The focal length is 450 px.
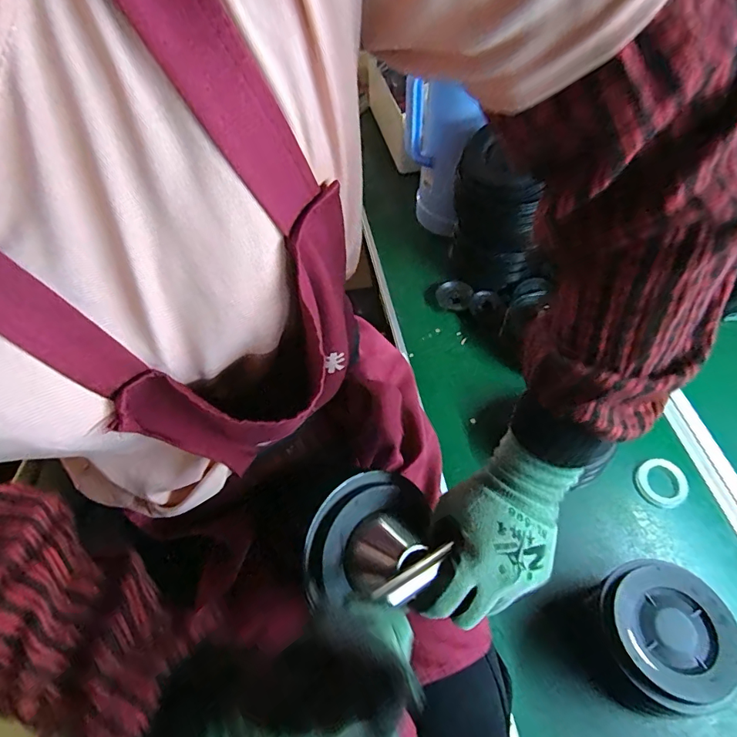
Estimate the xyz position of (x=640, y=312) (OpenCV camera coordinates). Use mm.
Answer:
(149, -31, 245)

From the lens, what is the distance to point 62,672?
0.254 metres

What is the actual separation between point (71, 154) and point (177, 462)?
24.4cm

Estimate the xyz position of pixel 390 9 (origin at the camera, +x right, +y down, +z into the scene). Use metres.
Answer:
(0.009, -0.150, 0.188)

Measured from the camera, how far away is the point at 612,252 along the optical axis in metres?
0.237

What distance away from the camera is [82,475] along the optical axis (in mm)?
406

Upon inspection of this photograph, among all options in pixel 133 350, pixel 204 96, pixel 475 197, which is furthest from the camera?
pixel 475 197

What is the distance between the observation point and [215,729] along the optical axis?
0.242 m

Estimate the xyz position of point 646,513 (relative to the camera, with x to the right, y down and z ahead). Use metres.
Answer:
(0.332, 0.173, 0.535)

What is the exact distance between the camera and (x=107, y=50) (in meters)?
0.141

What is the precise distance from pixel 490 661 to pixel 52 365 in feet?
1.443

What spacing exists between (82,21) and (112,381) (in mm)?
142

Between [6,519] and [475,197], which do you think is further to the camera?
[475,197]

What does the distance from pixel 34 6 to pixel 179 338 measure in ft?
0.411

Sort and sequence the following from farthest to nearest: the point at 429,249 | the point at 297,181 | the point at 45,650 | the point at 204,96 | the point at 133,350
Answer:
the point at 429,249 > the point at 45,650 > the point at 133,350 > the point at 297,181 > the point at 204,96

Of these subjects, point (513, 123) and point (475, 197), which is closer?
point (513, 123)

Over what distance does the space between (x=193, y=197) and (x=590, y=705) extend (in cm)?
54.5

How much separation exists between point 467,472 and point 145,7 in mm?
530

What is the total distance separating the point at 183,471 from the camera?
1.148 ft

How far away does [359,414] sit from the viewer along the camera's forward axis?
44.7 cm

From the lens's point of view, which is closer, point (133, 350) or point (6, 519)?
point (133, 350)

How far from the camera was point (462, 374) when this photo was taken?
0.655 metres

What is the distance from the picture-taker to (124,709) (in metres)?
0.237
